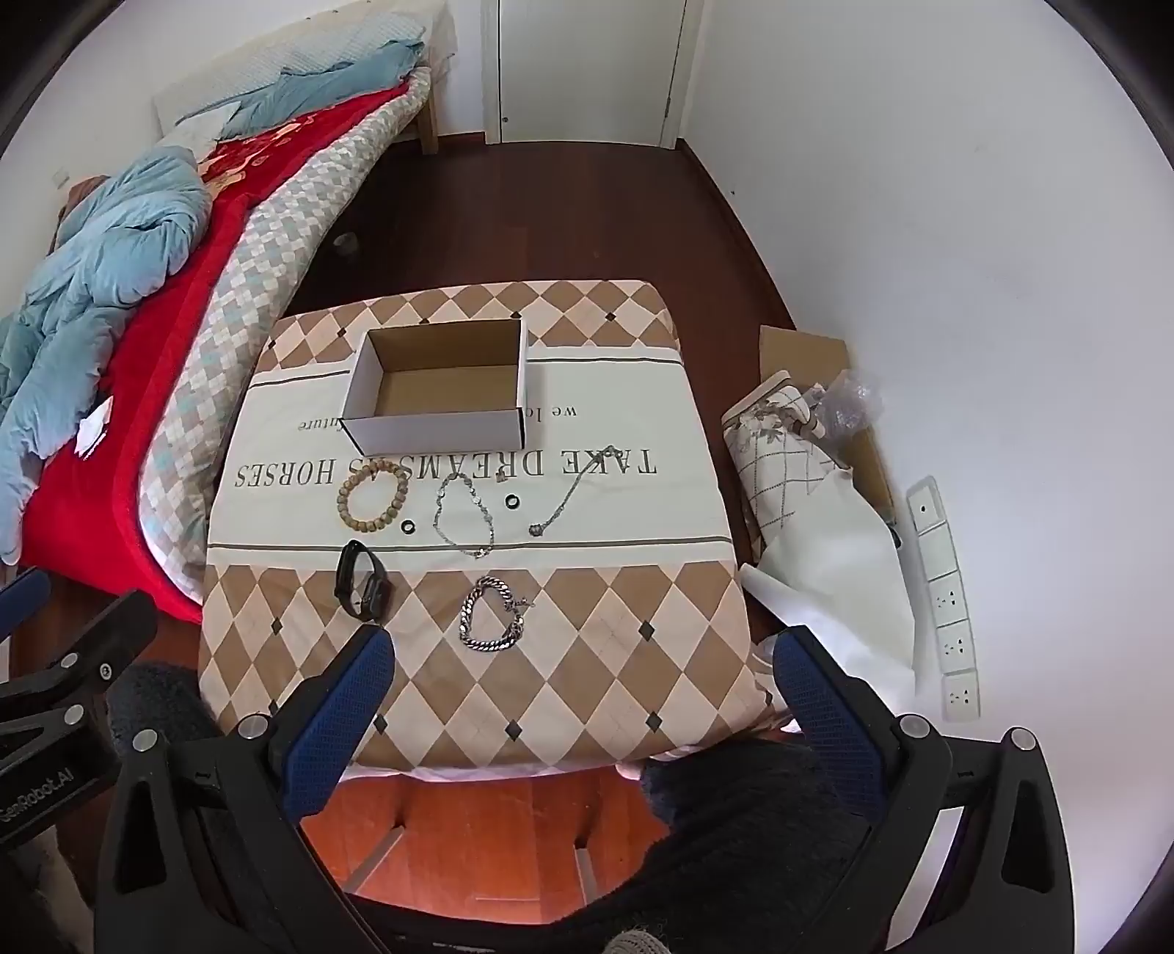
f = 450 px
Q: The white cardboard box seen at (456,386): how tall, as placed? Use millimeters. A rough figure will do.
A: approx. 67 millimetres
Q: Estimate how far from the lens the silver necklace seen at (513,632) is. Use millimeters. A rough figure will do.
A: approx. 384 millimetres
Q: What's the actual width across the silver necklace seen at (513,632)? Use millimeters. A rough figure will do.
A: approx. 61 millimetres
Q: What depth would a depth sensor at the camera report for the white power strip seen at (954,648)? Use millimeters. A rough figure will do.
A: approx. 563 millimetres
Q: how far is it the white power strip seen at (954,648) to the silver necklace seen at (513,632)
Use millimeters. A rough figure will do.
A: approx. 749 millimetres
